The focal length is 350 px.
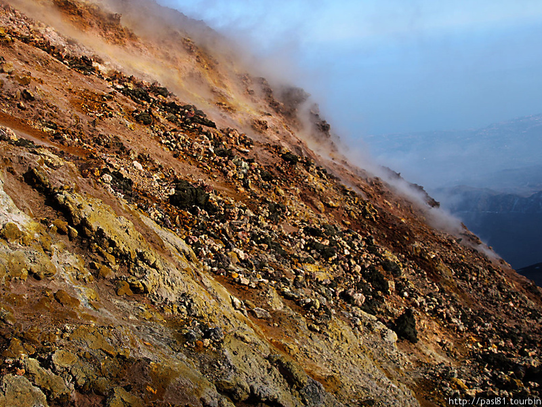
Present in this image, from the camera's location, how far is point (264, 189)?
19.8 metres

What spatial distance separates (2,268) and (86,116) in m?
11.7

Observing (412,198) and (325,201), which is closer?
(325,201)

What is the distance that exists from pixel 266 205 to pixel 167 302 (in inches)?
395

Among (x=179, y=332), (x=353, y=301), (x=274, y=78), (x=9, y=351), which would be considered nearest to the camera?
(x=9, y=351)

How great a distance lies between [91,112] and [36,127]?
3445mm

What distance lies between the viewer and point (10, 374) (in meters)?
4.82

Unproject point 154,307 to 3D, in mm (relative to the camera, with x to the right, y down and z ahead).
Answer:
(-2831, 2516, 8395)

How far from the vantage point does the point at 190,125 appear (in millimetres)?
21408

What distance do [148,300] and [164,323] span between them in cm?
79

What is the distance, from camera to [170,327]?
316 inches

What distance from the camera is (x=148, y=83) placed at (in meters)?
25.0

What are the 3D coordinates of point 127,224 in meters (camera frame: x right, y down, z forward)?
(-3.98, 0.59, 9.60)

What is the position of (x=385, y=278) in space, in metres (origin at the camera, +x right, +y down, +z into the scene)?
(6.11, 3.99, 18.92)

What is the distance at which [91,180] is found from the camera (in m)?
10.6

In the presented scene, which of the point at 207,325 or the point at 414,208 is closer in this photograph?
the point at 207,325

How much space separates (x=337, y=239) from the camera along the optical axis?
754 inches

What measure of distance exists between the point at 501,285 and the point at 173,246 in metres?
24.9

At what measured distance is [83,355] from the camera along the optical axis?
5.81 meters

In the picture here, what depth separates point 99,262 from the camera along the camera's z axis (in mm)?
8235

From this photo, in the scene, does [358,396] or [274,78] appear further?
[274,78]

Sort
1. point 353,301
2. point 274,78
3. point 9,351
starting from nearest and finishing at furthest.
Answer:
1. point 9,351
2. point 353,301
3. point 274,78

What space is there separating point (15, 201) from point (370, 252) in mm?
17252
